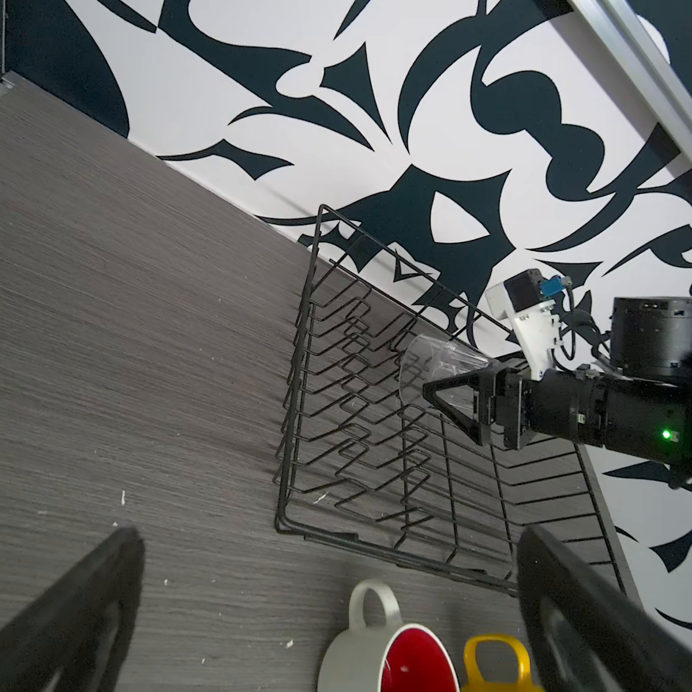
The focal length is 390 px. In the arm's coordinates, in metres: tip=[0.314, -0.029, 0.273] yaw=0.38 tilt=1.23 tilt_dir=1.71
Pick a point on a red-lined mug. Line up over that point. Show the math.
Red-lined mug: at (367, 669)
Where the gripper would land: (108, 632)
Gap right in the image ~ 0.169 m
Gap up in the image ~ -0.020 m
Image right, in the arm's axes = (cos(yaw), sin(yaw)) = (cos(0.38), sin(0.38)) = (0.929, 0.371)
Image up, in the arm's axes = (-sin(yaw), cos(yaw)) = (-0.371, 0.929)
Move = gap right * image right + gap up * image up = 0.169 * (0.929, 0.371) + (-0.020) * (-0.371, 0.929) = (0.164, 0.044) m
New position = tip + move = (0.314, -0.029) + (0.164, 0.044) = (0.478, 0.015) m
Distance to move = sqrt(0.164**2 + 0.044**2) = 0.170 m
Lined up before moving (within 0.02 m)? 0.170 >= 0.02, so no
